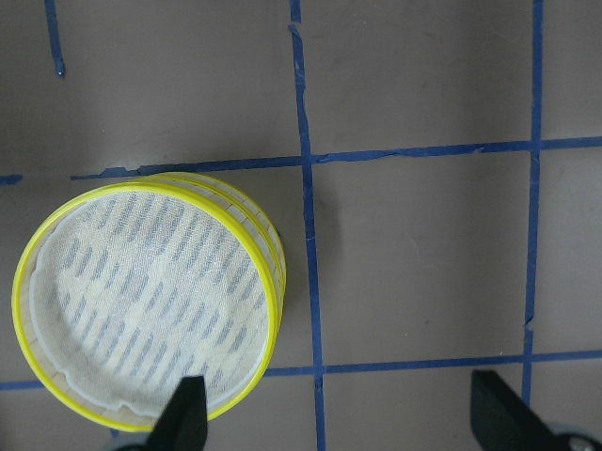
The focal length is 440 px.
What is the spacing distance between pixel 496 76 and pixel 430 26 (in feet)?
0.271

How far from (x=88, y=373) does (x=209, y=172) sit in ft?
0.728

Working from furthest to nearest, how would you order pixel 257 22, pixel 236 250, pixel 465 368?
pixel 465 368 → pixel 257 22 → pixel 236 250

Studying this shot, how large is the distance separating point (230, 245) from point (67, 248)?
0.141 metres

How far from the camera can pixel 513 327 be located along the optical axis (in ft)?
1.597

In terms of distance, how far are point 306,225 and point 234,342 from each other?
14.3 cm

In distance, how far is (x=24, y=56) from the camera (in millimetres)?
438

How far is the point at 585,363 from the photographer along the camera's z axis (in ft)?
1.620

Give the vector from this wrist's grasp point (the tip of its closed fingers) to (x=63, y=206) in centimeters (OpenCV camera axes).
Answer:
(-19.8, -7.3, 17.9)

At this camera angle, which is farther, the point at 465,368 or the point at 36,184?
the point at 465,368

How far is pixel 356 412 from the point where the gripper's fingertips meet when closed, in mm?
387

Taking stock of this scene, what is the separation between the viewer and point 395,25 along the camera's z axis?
0.428 metres

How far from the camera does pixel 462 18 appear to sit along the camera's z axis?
0.426 meters

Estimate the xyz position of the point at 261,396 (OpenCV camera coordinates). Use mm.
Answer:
(-48, 199, 507)

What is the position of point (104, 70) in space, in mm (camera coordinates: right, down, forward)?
(-199, -156, 440)

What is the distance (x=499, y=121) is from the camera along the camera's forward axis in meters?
0.445

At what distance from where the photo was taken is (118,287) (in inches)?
15.40

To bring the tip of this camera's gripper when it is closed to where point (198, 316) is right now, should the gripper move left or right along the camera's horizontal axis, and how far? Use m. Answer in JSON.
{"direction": "left", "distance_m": 0.106}

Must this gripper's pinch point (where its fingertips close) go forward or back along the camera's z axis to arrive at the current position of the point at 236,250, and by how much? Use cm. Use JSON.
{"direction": "forward", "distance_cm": 22.3}

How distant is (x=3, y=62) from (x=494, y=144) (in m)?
0.506

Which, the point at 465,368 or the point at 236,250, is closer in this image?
the point at 236,250

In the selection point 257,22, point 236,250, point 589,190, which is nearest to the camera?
point 236,250

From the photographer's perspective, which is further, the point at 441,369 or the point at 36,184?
the point at 441,369

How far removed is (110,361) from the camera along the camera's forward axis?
40.3 cm

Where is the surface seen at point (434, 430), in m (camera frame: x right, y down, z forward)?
(0.154, 0.241, 0.512)

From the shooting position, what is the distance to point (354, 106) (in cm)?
44.3

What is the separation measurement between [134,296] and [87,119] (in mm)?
194
